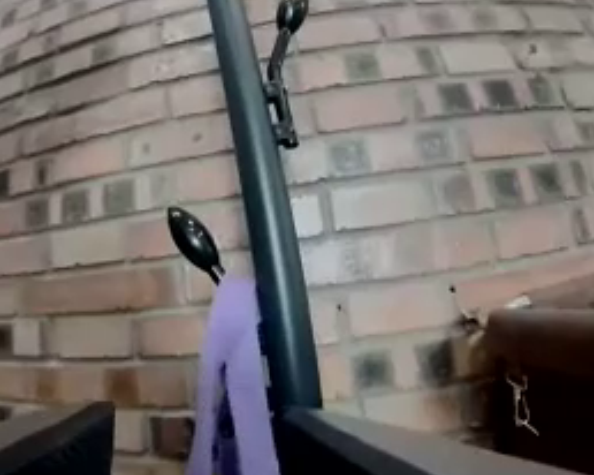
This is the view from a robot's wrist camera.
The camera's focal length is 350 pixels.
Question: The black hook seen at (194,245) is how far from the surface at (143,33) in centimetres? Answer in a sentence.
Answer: Measured in 3D, the distance from the surface at (143,33) to the black hook seen at (194,245) is 45.6 centimeters.

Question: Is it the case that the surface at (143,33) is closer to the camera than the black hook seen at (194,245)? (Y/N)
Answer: N

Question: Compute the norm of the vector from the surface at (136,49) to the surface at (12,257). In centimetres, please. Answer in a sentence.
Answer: A straight line from the surface at (136,49) to the surface at (12,257) would be 36.8 centimeters long.

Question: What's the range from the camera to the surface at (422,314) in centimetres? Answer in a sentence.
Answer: Relative to the camera, the surface at (422,314) sits at a depth of 40.1 centimeters.

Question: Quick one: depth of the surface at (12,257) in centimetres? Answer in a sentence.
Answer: From the viewpoint of this photo, the surface at (12,257) is 39.1 centimeters away.

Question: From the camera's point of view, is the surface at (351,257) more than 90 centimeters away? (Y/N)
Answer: N

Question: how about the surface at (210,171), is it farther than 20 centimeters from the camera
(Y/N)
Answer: Y

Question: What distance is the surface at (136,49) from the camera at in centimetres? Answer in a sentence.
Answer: Along the camera's viewing axis, the surface at (136,49) is 44.6 centimeters out.

